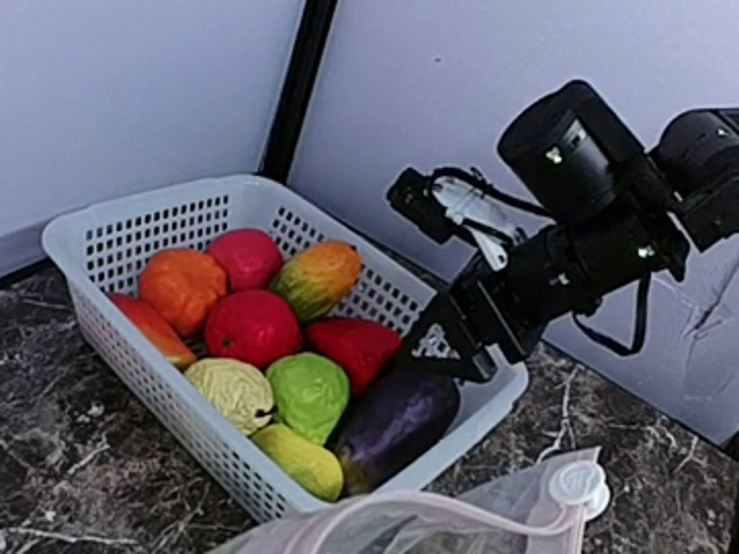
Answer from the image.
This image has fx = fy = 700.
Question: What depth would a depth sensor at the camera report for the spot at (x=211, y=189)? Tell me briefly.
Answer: I'd estimate 65.2 cm.

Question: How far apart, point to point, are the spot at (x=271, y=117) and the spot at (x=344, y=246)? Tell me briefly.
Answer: About 38.6 cm, straight-line.

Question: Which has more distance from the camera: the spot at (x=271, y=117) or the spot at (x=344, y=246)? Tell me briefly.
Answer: The spot at (x=271, y=117) is the more distant one.

